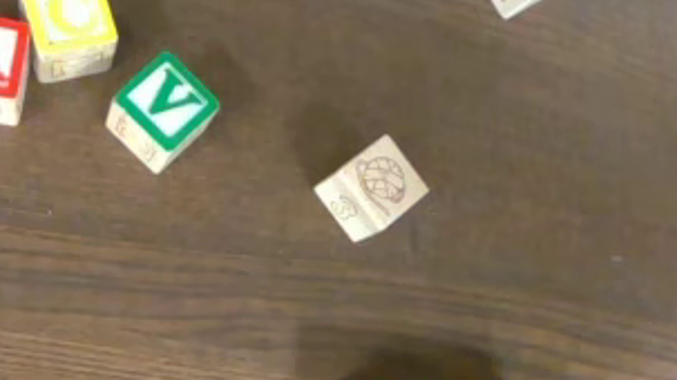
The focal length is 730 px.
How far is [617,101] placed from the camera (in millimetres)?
404

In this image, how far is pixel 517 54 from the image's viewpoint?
0.39 m

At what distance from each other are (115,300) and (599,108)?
27.1 centimetres

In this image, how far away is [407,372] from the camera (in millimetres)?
318

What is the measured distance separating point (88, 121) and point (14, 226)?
0.05 metres

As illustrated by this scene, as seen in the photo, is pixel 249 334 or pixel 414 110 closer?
pixel 249 334

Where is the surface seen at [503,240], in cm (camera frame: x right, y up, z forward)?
(7.9, -2.5, 35.4)

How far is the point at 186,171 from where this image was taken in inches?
11.86

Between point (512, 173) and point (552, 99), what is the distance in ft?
0.17

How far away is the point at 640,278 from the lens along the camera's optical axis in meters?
0.38

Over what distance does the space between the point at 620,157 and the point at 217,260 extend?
227mm

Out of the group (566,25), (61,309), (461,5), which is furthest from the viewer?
(566,25)

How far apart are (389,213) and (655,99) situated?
0.669ft

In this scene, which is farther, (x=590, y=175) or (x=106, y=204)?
(x=590, y=175)

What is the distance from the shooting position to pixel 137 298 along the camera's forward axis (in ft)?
0.92

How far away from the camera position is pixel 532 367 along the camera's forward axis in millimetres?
343

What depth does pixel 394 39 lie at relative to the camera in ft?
1.17

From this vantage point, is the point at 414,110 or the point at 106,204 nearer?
the point at 106,204

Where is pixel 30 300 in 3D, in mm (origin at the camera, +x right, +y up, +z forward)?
(-116, -42, 265)

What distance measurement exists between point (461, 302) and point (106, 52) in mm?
189

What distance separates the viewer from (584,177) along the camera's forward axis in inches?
15.06

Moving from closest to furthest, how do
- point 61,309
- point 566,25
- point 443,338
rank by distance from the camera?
point 61,309 → point 443,338 → point 566,25

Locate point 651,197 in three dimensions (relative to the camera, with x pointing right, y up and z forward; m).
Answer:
(0.166, -0.005, 0.397)
